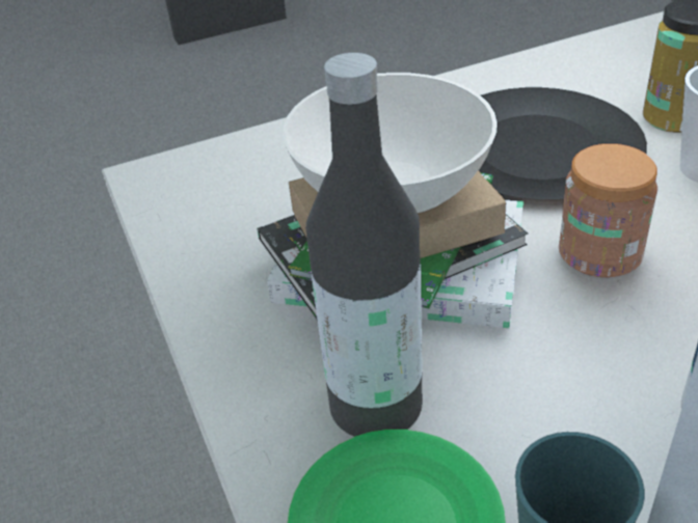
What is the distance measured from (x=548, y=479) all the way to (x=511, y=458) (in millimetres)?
94

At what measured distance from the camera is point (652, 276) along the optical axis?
75.7 centimetres

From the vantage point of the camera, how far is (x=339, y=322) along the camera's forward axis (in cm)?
56.2

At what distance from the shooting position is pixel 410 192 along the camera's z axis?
640mm

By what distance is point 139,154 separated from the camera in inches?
108.23

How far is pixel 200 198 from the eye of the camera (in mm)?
902

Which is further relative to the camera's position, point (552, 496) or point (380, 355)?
point (380, 355)

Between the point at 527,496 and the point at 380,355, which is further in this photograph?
the point at 380,355

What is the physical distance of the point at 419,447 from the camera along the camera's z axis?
0.615m

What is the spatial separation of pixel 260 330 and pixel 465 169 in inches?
9.34

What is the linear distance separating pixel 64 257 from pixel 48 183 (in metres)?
0.416

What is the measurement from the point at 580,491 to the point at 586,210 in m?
0.277

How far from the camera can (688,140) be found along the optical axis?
0.844 m

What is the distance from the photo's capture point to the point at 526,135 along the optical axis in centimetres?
94.7

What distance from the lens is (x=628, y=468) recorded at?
19.12 inches

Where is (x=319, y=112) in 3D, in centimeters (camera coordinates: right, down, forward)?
(-2.7, -13.7, 75.5)

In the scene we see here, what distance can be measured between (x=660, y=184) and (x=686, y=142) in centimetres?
4.9

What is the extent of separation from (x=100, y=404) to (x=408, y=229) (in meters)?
1.570

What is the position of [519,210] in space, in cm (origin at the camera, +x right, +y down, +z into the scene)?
(16.8, -5.1, 80.3)

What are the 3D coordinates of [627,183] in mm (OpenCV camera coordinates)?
(239, -67, 698)
